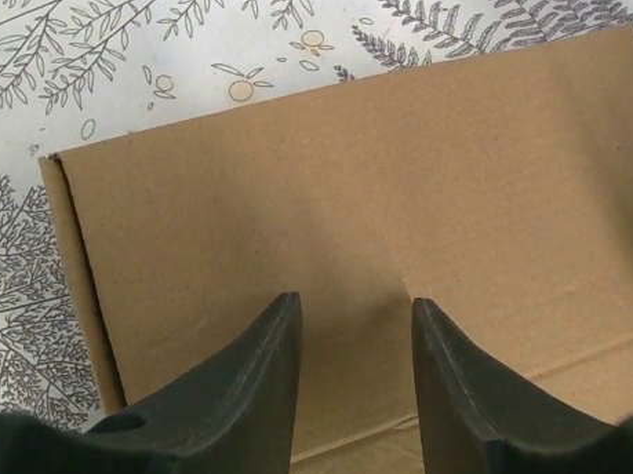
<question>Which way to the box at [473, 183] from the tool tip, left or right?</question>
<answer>Right, as far as I can tell.</answer>
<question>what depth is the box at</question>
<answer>I'd say 0.167 m.</answer>
